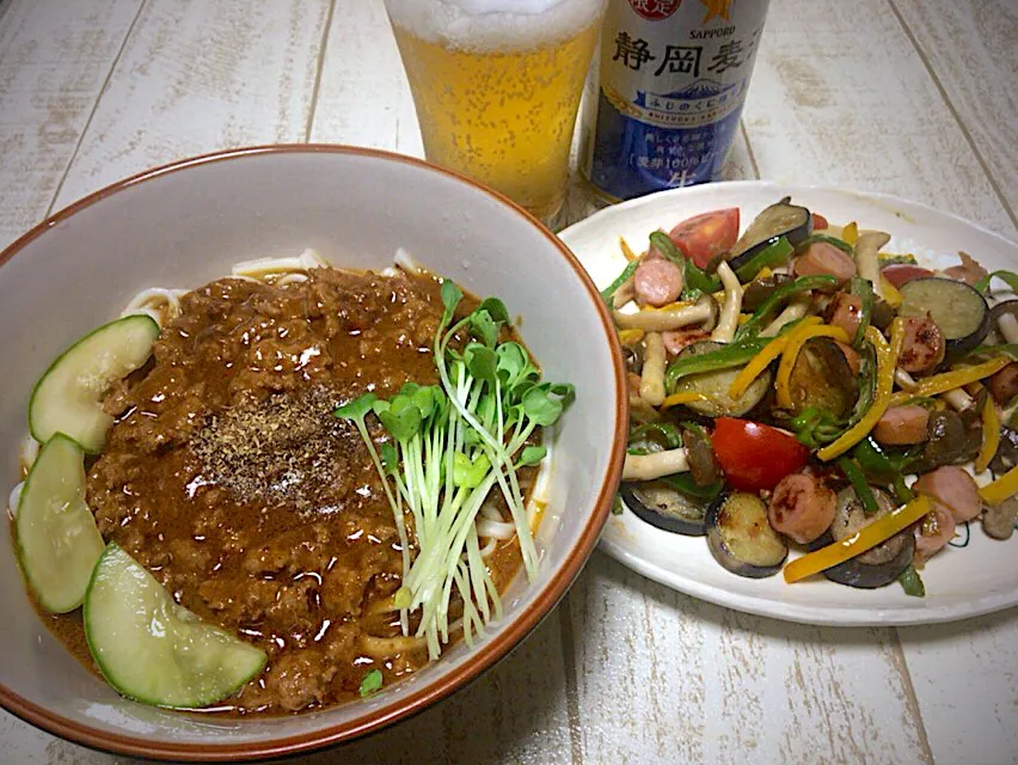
How far from the camera would you say the meat sauce is (millimetres)? -> 345
Determine whether the cherry tomato half @ x=755, y=453 is narrower than 40 mm. Answer yes or no. -> yes
Estimate the actual length of the yellow bell pepper strip @ x=858, y=540. [millimetres] -> 55
I'm trying to tell which is farther from the camera, the cucumber slice @ x=159, y=641 or the sliced sausage @ x=802, y=507. -> sliced sausage
Do you know how wide the cucumber slice @ x=159, y=641 is (millimetres)? -> 30
